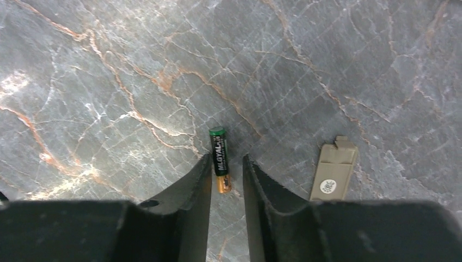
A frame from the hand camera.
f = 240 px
The straight-line distance between the gripper tips and the dark battery at (217, 133) is 1.8 centimetres.
